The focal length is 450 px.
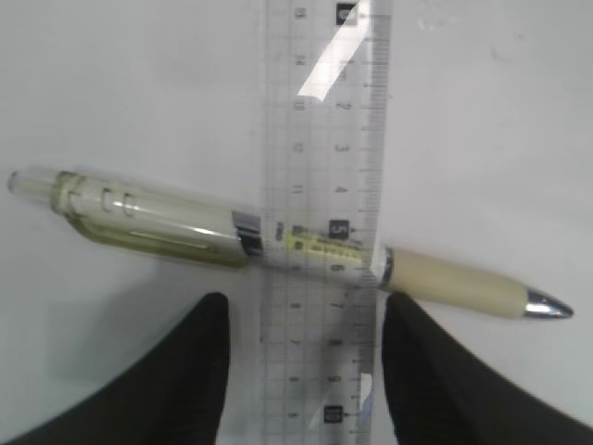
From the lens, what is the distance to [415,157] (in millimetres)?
125

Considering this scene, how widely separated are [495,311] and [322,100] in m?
0.07

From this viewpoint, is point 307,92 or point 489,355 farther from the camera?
point 489,355

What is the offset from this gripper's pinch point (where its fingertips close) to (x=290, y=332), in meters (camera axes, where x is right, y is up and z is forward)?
(-0.004, -0.001, 0.000)

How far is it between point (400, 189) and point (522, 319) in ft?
0.17

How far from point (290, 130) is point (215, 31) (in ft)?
0.10

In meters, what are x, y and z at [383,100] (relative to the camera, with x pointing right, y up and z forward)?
(0.021, 0.026, 0.113)

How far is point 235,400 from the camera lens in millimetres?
124

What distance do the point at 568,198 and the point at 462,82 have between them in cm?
4.6

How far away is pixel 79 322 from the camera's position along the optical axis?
0.12m

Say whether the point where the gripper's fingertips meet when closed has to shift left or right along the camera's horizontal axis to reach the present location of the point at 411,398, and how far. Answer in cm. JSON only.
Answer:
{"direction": "right", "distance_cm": 2.1}

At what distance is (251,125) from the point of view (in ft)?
0.39

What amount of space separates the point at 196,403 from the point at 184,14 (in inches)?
3.61

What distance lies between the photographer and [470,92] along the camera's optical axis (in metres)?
0.13

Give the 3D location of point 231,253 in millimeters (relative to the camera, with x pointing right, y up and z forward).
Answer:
(-17, -12, 114)

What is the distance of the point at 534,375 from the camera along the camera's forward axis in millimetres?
134

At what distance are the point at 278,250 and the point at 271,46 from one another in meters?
0.05

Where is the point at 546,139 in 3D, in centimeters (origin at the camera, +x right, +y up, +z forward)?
(7.0, 1.9, 12.9)

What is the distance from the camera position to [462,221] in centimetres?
12.8

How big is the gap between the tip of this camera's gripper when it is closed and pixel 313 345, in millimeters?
5

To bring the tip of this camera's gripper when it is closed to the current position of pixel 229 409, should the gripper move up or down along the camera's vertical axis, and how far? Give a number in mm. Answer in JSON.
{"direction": "down", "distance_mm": 23}

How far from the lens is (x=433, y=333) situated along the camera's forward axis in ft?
0.31

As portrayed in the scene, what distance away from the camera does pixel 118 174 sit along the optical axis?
0.383ft

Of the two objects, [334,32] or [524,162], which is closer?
[334,32]
